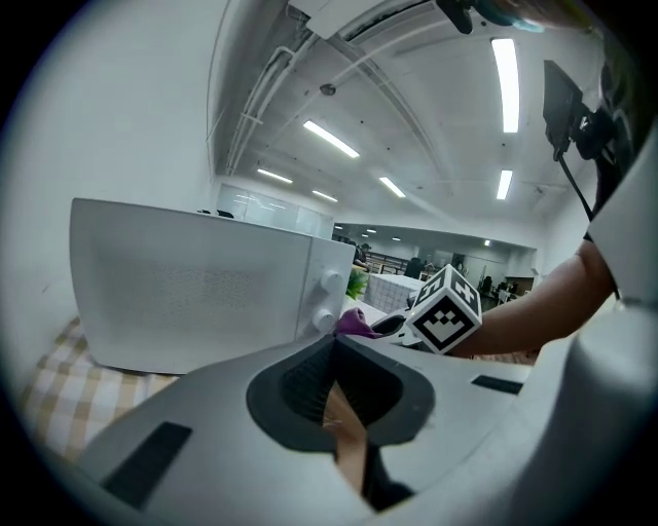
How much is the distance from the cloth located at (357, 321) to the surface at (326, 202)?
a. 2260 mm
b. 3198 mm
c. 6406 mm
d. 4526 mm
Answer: c
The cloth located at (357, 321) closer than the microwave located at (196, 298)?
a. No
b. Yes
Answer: a
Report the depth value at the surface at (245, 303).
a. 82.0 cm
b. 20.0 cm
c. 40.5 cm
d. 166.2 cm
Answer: b
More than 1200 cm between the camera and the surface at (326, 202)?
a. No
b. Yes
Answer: a
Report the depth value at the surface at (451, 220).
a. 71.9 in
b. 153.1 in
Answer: b
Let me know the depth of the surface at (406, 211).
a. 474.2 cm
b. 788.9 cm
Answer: a
